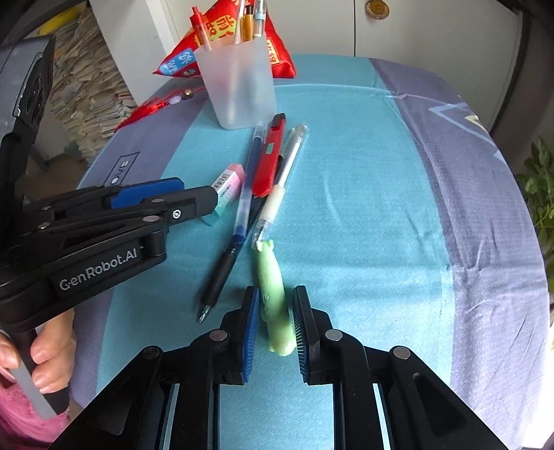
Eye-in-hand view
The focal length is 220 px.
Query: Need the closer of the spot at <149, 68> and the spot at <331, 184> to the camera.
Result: the spot at <331, 184>
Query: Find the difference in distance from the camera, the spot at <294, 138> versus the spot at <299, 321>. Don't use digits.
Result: one hundred one millimetres
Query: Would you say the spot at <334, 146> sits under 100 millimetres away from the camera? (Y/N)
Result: N
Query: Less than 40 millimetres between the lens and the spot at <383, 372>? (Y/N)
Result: N
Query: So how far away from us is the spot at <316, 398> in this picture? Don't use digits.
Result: ninety-three millimetres
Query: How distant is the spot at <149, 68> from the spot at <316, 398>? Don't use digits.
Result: eight hundred fifty-nine millimetres
